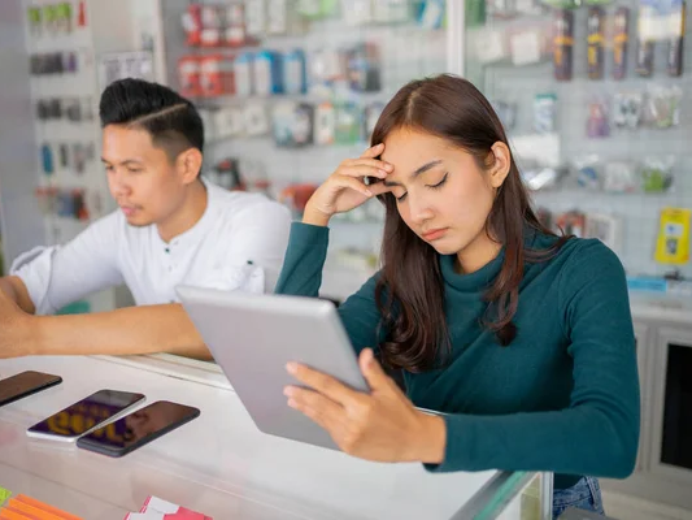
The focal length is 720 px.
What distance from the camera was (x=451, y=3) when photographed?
114 inches

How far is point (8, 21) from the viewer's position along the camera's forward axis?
4.26 meters

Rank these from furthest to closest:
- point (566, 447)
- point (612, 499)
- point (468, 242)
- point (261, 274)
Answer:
point (612, 499)
point (261, 274)
point (468, 242)
point (566, 447)

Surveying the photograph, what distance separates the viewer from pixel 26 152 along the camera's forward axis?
176 inches

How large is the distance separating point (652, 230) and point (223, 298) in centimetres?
248

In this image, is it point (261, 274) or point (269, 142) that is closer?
point (261, 274)

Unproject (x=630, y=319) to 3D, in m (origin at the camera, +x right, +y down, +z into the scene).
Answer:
(0.45, 0.09, 1.15)

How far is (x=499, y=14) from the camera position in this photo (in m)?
2.99

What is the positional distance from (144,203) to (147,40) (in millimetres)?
2325

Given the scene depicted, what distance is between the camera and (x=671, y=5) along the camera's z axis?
2662mm

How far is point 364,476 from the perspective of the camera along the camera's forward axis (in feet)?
3.31

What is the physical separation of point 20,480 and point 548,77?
8.52ft

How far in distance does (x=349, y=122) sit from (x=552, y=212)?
105 cm

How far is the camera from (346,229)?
12.0 feet

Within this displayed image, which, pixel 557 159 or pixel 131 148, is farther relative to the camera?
pixel 557 159

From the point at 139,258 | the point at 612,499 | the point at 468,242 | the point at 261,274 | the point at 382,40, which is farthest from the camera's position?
the point at 382,40

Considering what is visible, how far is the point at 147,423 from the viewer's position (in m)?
1.20

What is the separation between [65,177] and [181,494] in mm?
3860

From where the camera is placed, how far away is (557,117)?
301cm

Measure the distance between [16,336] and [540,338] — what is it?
1.04 m

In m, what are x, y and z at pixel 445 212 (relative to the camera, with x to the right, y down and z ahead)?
(0.17, -0.08, 1.26)

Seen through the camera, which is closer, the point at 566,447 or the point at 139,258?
the point at 566,447

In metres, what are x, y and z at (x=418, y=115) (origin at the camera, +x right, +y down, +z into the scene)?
(0.13, -0.25, 1.26)
